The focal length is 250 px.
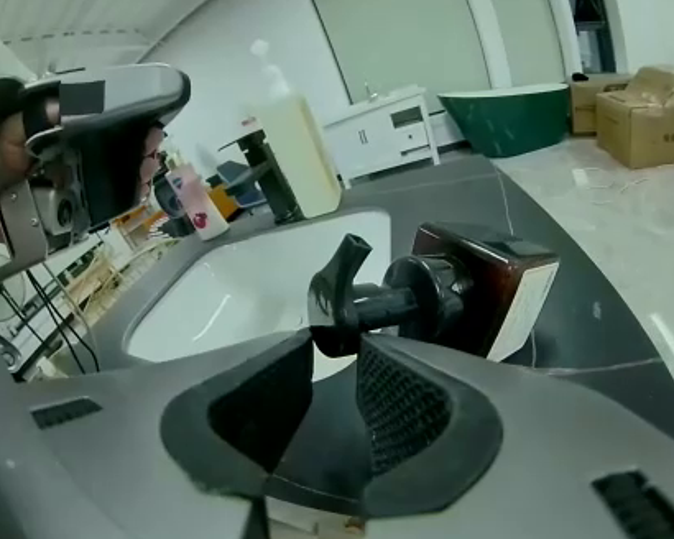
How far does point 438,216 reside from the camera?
0.303 meters

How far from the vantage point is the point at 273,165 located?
42.7 centimetres

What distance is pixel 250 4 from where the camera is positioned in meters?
1.702

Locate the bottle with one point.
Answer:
(479,290)

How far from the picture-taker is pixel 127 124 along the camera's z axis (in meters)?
0.108

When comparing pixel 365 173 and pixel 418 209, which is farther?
pixel 365 173

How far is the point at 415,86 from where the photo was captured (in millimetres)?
2086

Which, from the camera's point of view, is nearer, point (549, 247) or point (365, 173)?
point (549, 247)

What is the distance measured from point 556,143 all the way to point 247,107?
11.112ft

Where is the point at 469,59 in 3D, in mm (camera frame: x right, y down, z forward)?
(1438, -2140, 1840)

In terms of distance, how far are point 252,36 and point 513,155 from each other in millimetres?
3076

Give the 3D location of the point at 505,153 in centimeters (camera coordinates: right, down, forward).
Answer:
(154.9, -98.5, 182.8)

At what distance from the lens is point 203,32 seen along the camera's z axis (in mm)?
1928

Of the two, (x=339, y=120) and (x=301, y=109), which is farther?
(x=339, y=120)

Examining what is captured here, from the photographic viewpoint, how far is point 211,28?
6.236 ft

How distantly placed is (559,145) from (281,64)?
3.007 meters

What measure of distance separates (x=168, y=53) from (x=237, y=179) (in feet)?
12.452

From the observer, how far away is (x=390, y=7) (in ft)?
5.339
